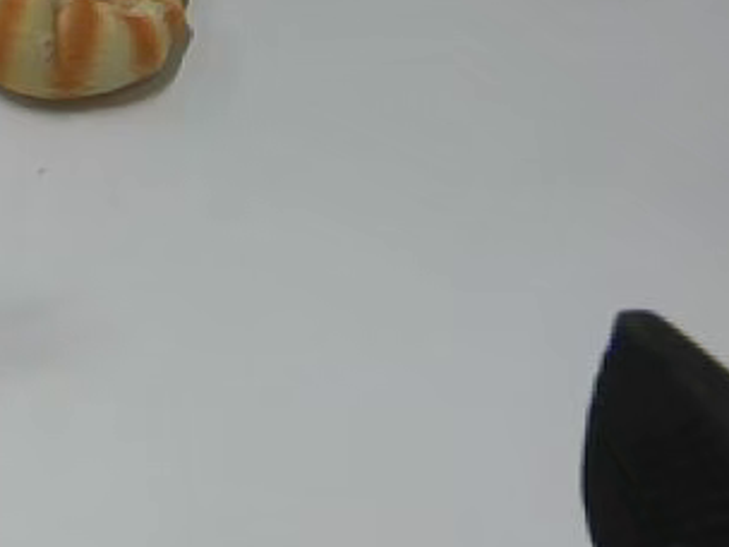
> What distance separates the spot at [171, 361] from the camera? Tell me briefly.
From the viewpoint of this photo, the spot at [171, 361] is 14.6 inches away.
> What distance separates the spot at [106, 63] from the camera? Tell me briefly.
From the viewpoint of this photo, the spot at [106, 63] is 15.9 inches away.
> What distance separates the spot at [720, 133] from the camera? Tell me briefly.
From the viewpoint of this photo, the spot at [720, 133] is 16.9 inches away.
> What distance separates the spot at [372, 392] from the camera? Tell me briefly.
From the viewpoint of this photo, the spot at [372, 392] is 14.5 inches away.
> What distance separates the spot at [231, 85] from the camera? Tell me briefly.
From the viewpoint of this photo, the spot at [231, 85] is 16.9 inches away.
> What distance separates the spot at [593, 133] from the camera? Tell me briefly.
From the viewpoint of this photo, the spot at [593, 133] is 16.8 inches away.
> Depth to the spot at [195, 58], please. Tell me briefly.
The spot at [195, 58] sits 17.1 inches from the camera.
